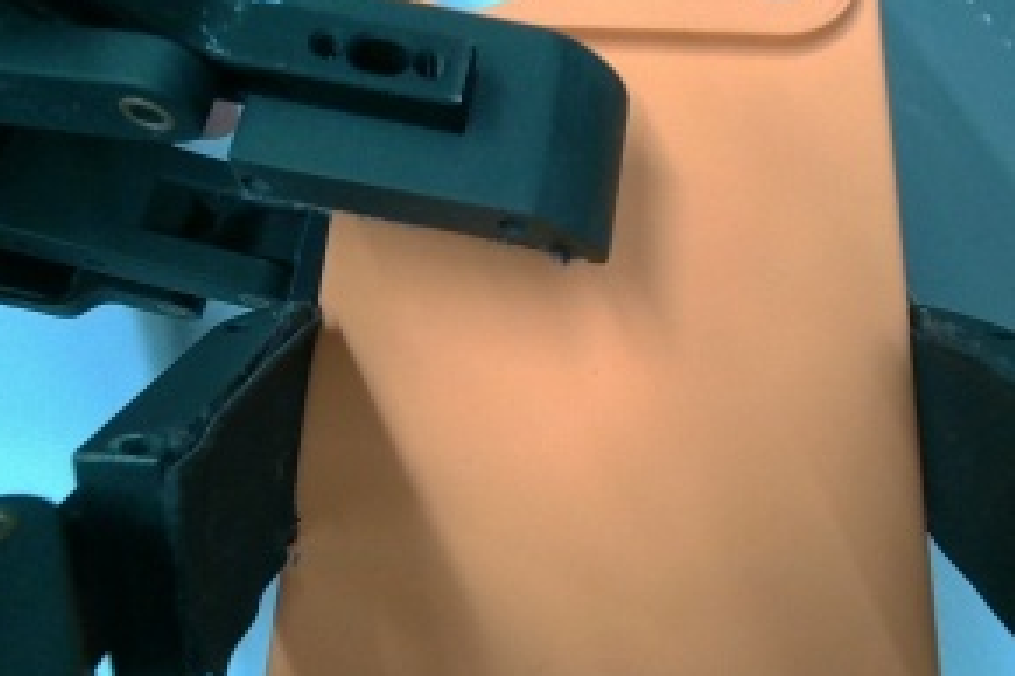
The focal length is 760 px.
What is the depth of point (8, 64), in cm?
6.5
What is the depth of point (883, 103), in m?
0.09
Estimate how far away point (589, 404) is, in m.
0.08
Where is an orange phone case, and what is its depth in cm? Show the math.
Location: (614, 516)
Edges: (323, 287), (904, 287)
Size in pixels = 904 − 323 = 581 px
True size ≈ 6.4 cm
Distance from the camera = focal length × true size / size in pixels = 760 × 6.4 / 581 = 8.4 cm
